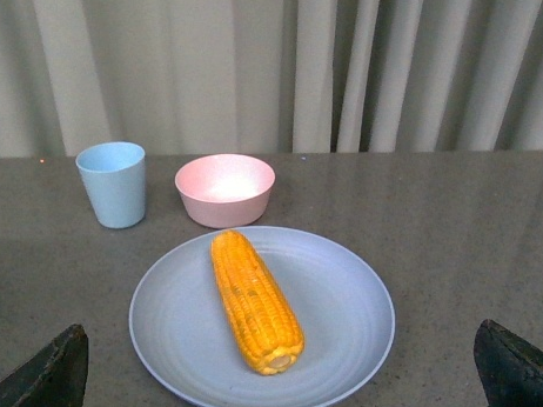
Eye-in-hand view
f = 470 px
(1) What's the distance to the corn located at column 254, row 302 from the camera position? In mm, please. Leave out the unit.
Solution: 374
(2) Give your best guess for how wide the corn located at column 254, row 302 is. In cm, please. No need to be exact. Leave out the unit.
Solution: 5
